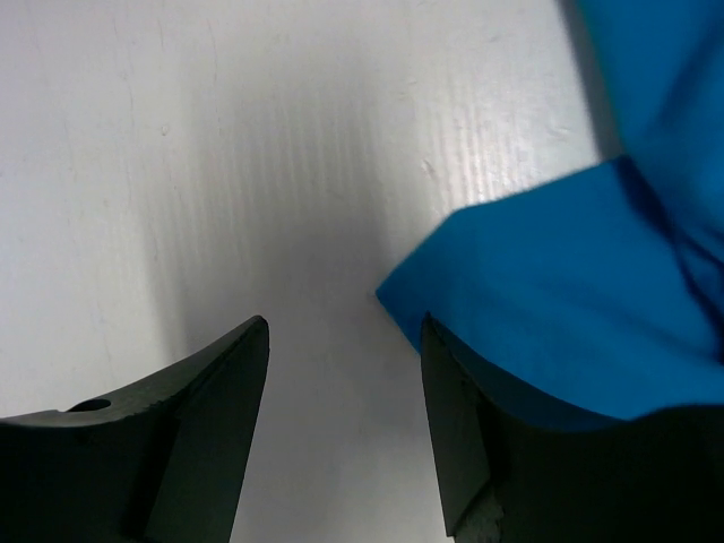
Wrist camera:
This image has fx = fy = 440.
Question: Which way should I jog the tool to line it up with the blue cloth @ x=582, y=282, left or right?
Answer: Right

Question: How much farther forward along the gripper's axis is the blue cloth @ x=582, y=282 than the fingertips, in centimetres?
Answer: About 1.2 cm

